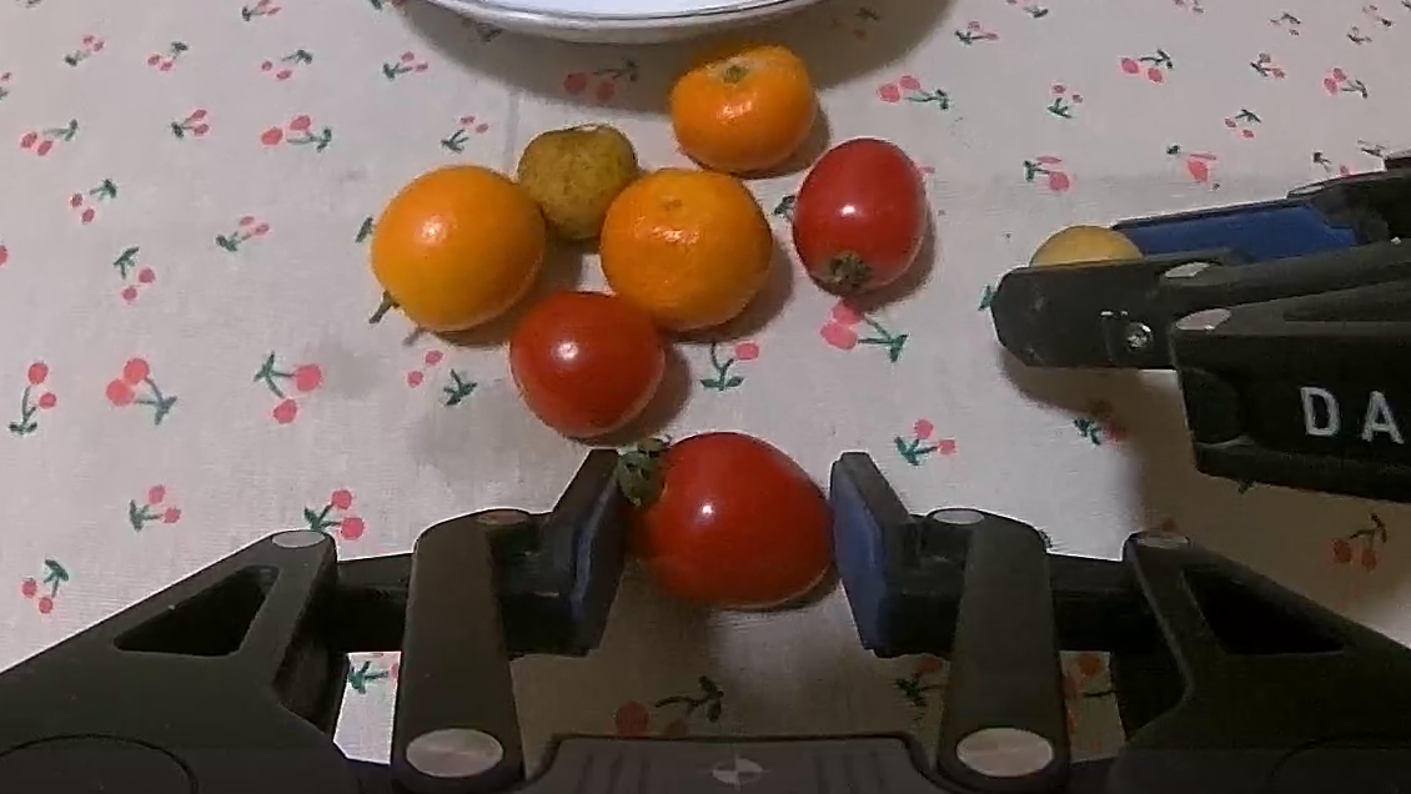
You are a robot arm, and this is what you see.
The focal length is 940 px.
(1) Which of the red tomato at 727,522 or the mandarin at 686,246 would a wiper moving downward from the image's top border reach sooner?
Solution: The mandarin
(2) If you index the photo as a matrix with rows counted from the top, does the red tomato at 727,522 sit in an earlier row than the mandarin at 686,246?
Solution: No
